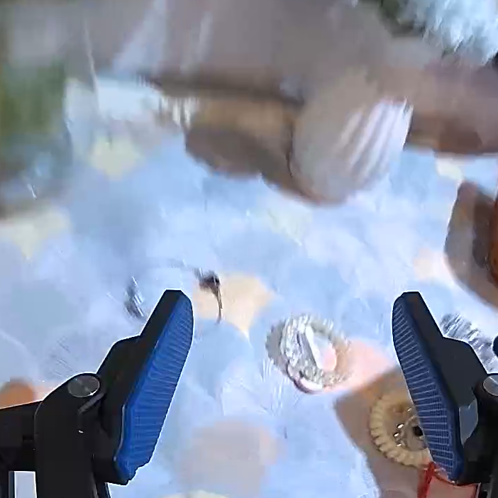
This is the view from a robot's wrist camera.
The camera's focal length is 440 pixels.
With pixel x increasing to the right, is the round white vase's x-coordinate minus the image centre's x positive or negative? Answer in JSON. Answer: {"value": "positive"}
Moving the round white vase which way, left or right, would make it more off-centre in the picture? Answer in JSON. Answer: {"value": "right"}
